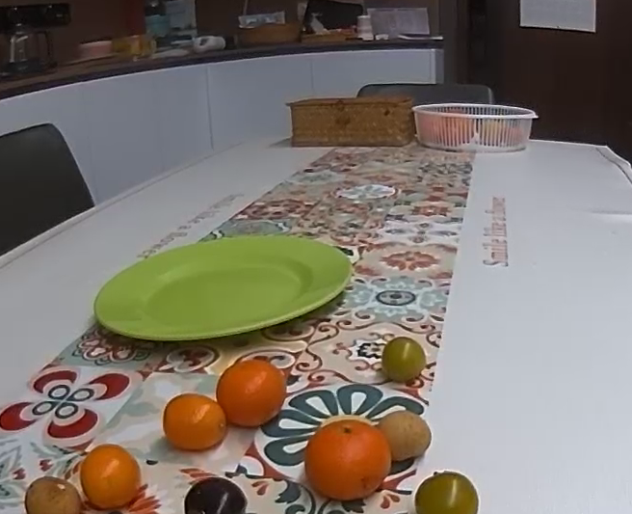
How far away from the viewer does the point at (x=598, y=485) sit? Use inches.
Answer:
9.9 inches
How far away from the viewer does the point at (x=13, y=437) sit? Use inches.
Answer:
13.2 inches
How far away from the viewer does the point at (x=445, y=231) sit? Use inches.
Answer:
25.3 inches
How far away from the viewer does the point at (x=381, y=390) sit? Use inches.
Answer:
13.9 inches
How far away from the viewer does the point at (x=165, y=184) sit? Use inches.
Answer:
39.9 inches
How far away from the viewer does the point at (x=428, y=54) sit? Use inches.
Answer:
81.8 inches
